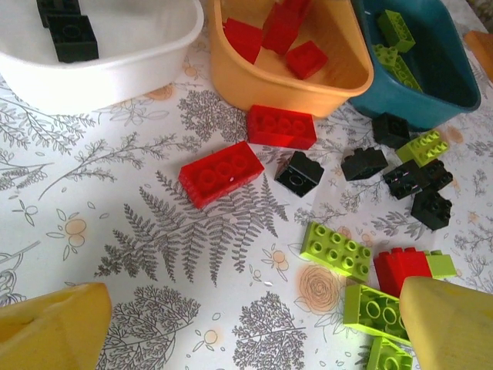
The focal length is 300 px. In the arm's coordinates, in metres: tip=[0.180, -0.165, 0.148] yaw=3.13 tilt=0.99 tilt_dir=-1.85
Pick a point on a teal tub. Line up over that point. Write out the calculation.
Teal tub: at (431, 108)
Going straight down, the gripper lands at: (182, 321)
Gap right in the image ≈ 0.243 m
Gap up in the image ≈ 0.215 m
Image right, in the arm's axes = (cos(yaw), sin(yaw)) = (cos(3.13), sin(3.13)) = (-1.000, 0.012)
Image up, in the arm's axes = (-sin(yaw), cos(yaw)) = (-0.012, -1.000)
Move = gap right · image right + gap up · image up = 0.243 · (-1.000, 0.012) + 0.215 · (-0.012, -1.000) = (-0.246, -0.212) m
Goal = tip + move = (0.180, -0.165) + (-0.246, -0.212) = (-0.066, -0.377) m
Length of the move = √((-0.246)² + (-0.212)²) = 0.325 m
Lined up before moving (within 0.02 m)? 0.325 ≥ 0.02, so no
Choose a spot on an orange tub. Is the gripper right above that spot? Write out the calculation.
Orange tub: at (269, 89)
Going straight down, the gripper lands at: (182, 321)
Gap right in the image ≈ 0.049 m
Gap up in the image ≈ 0.183 m
Image right, in the arm's axes = (cos(yaw), sin(yaw)) = (cos(3.13), sin(3.13)) = (-1.000, 0.012)
Image up, in the arm's axes = (-sin(yaw), cos(yaw)) = (-0.012, -1.000)
Move = gap right · image right + gap up · image up = 0.049 · (-1.000, 0.012) + 0.183 · (-0.012, -1.000) = (-0.051, -0.182) m
Goal = tip + move = (0.180, -0.165) + (-0.051, -0.182) = (0.129, -0.347) m
Length of the move = √((-0.051)² + (-0.182)²) = 0.189 m
Lined up (within 0.02 m)? 0.189 ≥ 0.02, so no
